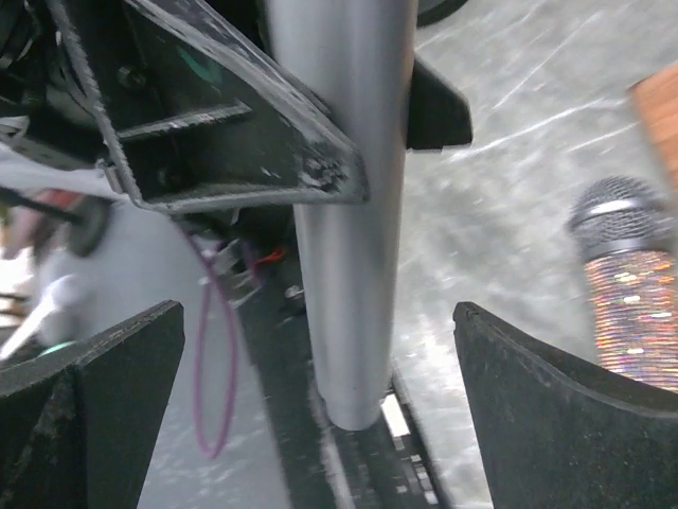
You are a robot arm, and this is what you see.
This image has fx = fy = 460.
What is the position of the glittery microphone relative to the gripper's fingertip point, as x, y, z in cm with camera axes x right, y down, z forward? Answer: (15.9, -3.4, 9.4)
